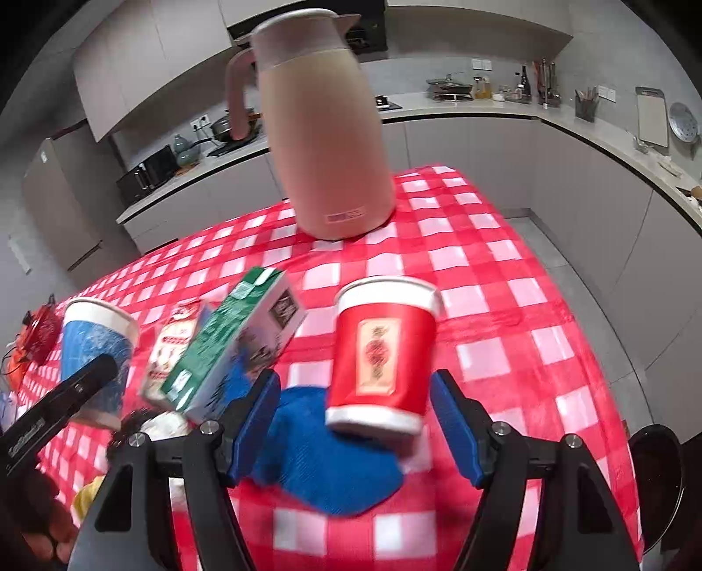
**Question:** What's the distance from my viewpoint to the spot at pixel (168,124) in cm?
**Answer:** 141.8

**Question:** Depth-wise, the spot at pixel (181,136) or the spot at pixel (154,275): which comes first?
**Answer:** spot at pixel (154,275)

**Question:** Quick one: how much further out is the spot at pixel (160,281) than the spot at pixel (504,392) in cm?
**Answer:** 20.6

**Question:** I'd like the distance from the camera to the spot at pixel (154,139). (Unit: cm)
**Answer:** 146.7

